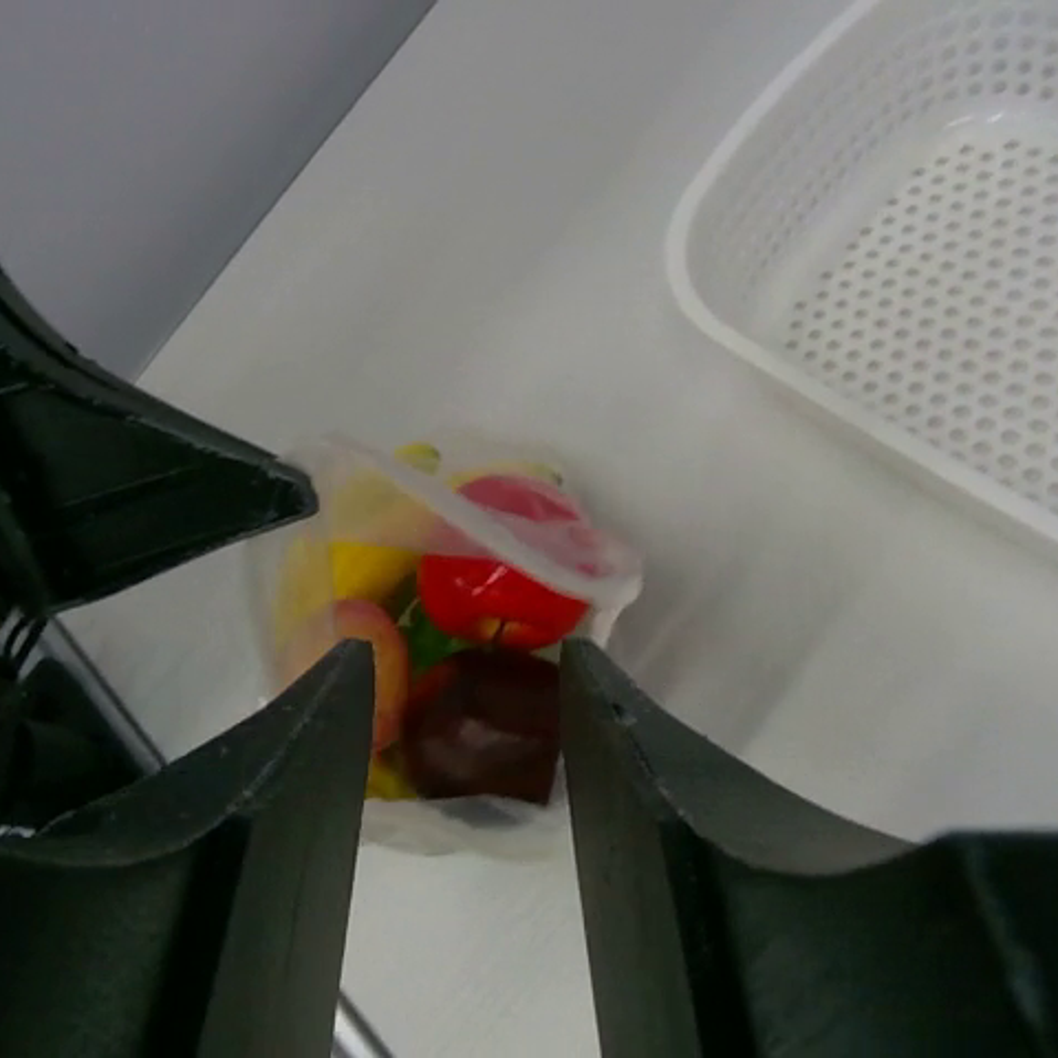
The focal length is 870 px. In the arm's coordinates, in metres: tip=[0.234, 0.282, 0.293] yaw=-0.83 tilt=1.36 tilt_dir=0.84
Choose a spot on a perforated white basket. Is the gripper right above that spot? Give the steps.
Perforated white basket: at (935, 232)
Where the gripper would land: (732, 843)
Offset right in the image: about 0.141 m
Offset up in the image: about 0.286 m
Image right, in the arm's axes = (cos(yaw), sin(yaw)) = (cos(-0.83), sin(-0.83)) = (0.675, -0.738)
Image up, in the arm's axes = (-sin(yaw), cos(yaw)) = (0.738, 0.675)
Move = offset right * image right + offset up * image up = 0.141 * (0.675, -0.738) + 0.286 * (0.738, 0.675) = (0.306, 0.089) m
Goal = tip + move = (0.234, 0.282) + (0.306, 0.089) = (0.540, 0.371) m
Distance to move = sqrt(0.306^2 + 0.089^2) = 0.319 m
Lined up (within 0.02 m)? 0.319 >= 0.02, so no
